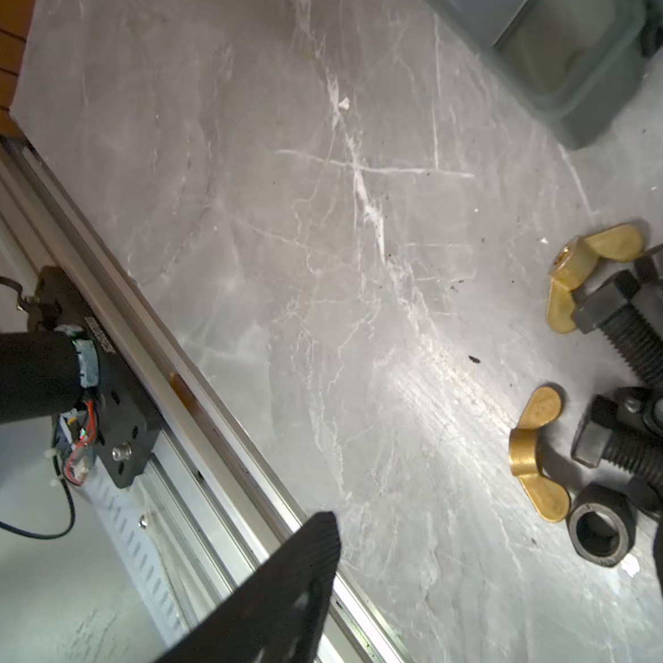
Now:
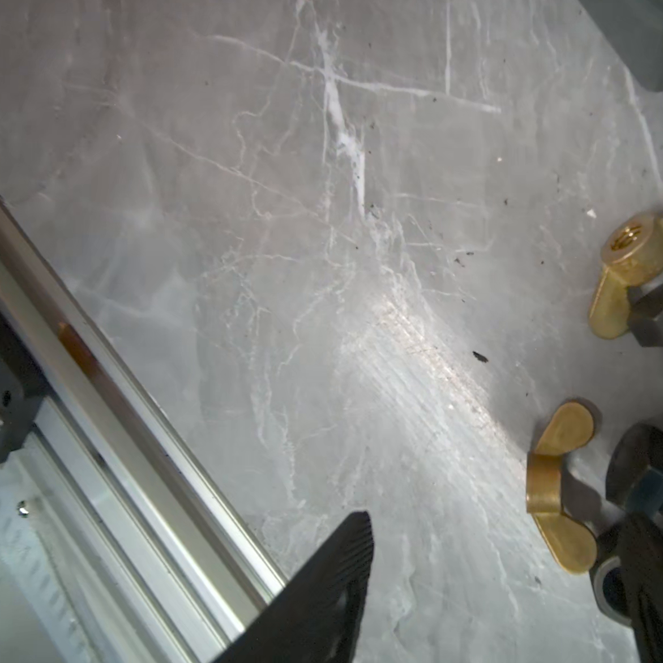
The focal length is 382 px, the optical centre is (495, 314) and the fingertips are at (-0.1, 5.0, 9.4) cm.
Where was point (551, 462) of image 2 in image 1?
[528, 433]
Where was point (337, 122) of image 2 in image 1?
[363, 198]
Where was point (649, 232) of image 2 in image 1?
[574, 247]
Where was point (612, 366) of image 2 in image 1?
[572, 355]
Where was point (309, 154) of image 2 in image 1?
[345, 223]
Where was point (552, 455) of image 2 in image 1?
[529, 428]
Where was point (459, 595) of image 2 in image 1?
[473, 561]
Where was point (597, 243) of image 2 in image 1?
[550, 261]
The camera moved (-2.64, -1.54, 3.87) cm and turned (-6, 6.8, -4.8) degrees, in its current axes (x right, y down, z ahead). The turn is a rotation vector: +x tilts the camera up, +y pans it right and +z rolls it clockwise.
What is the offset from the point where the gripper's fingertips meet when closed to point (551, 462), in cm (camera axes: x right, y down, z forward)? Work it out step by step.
Same point in image 1: (528, 433)
Lens distortion: small
Without the rotation = (528, 433) rotated by (6, -6.8, 4.8) degrees = (474, 391)
Disparity in x = 474 - 551 = -77 px
Pixels from centre = 474 - 495 = -21 px
Depth = (focal length × move right - pixels from centre × move ahead) / disparity = (382 × (-2.64) - (-21) × 3.87) / (-77) = (-1008.48 - (-81.27)) / (-77) = -927.21 / (-77) = 12.0 cm
Right of the camera ≈ 1.8 cm
Down from the camera ≈ 4.4 cm
From the fingertips = (right, down, depth) - fingertips = (1.8, 4.4, 12.0) - (-0.1, 5.0, 9.4) = (1.9, -0.6, 2.6) cm
Would the fingertips close on that exact spot? no
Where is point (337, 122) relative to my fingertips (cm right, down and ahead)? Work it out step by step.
Same point in image 1: (363, 198)
Lens distortion: small
Without the rotation = (363, 198) rotated by (6, -6.8, 4.8) degrees = (316, 132)
Disparity in x = 316 - 337 = -21 px
Pixels from centre = 316 - 495 = -179 px
Depth = (focal length × move right - pixels from centre × move ahead) / disparity = (382 × (-2.64) - (-179) × 3.87) / (-21) = (-1008.48 - (-692.73)) / (-21) = -315.75 / (-21) = 15.0 cm
Right of the camera ≈ -6.3 cm
Down from the camera ≈ -7.1 cm
From the fingertips = (right, down, depth) - fingertips = (-6.3, -7.1, 15.0) - (-0.1, 5.0, 9.4) = (-6.2, -12.1, 5.6) cm
Would the fingertips close on that exact spot? no
